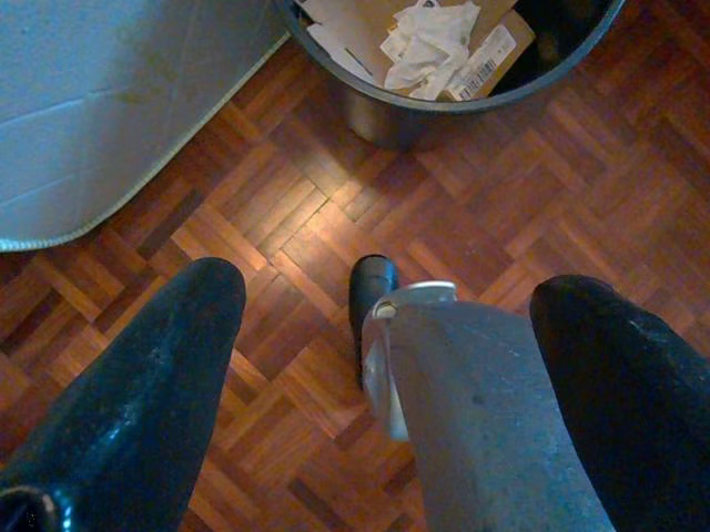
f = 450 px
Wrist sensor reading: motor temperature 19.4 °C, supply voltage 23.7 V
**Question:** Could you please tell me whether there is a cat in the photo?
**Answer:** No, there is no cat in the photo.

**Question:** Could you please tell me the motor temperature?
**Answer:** 19.4 °C

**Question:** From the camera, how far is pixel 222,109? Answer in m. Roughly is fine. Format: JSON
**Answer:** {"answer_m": 0.61}

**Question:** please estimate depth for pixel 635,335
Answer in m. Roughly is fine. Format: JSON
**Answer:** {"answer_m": 0.07}

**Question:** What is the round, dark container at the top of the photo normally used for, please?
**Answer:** Holding rubbish.

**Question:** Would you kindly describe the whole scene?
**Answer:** The camera looks down at a reddish-brown wooden floor laid in a parquet pattern, with dark gripper fingers and a grey part in the foreground. At the top is a dark round bin holding cardboard and crumpled white tissue. A pale, light-blue surface with a stitched-looking edge is in the upper left corner.

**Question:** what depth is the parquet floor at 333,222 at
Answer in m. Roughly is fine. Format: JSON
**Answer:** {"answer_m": 0.62}

